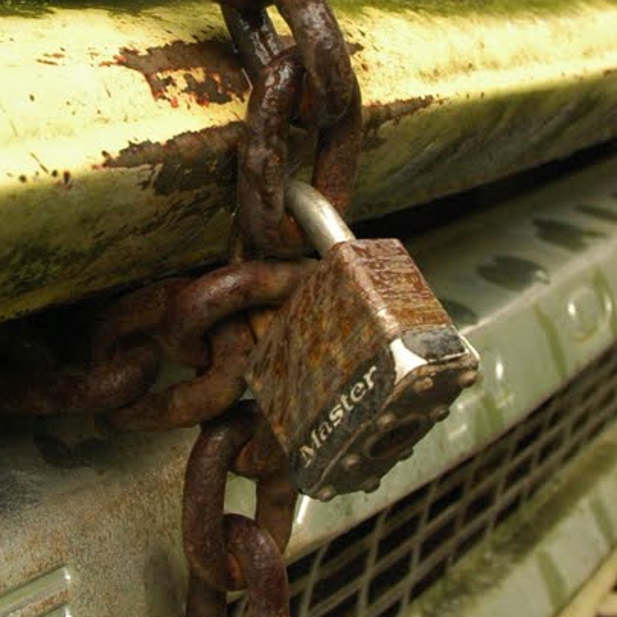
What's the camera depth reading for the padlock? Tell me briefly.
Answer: Looks like 39.4 centimetres.
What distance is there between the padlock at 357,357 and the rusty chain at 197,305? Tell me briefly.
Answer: Straight line: 5.3 centimetres.
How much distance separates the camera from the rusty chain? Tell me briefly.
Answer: Maybe 42.7 centimetres.
